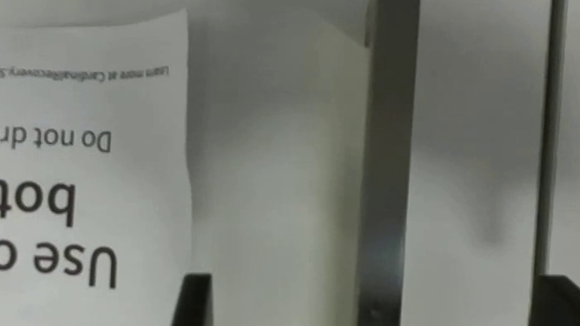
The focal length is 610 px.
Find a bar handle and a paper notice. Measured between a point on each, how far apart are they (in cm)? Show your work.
Bar handle: pixel (387, 179), depth ≈ 17.5 cm
Paper notice: pixel (53, 208), depth ≈ 20.0 cm
Offset across the image ≈ 10.5 cm
Depth offset = 20.0 - 17.5 = 2.5 cm
Distance = √(offset across the image² + depth offset²) = √(10.5² + 2.5²) = 10.8 cm
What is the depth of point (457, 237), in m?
0.194
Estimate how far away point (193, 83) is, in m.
0.200
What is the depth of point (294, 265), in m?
0.197
